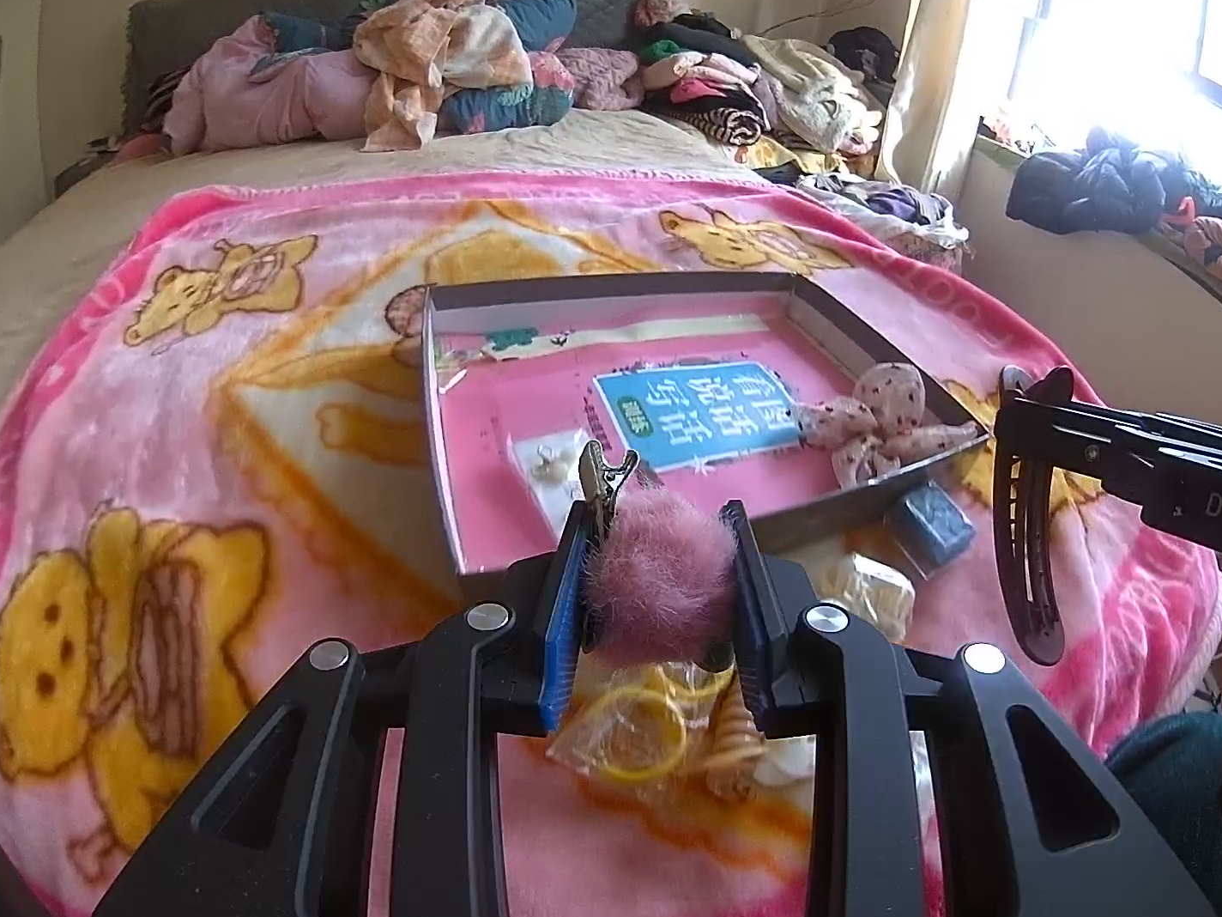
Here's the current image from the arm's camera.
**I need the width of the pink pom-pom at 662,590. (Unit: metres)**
0.026 metres, roughly.

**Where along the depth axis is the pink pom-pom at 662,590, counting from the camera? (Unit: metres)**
Approximately 0.088 metres.

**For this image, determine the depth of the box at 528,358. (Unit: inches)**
I'd say 13.2 inches.

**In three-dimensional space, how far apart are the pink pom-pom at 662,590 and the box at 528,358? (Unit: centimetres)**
Just about 26.7 centimetres.

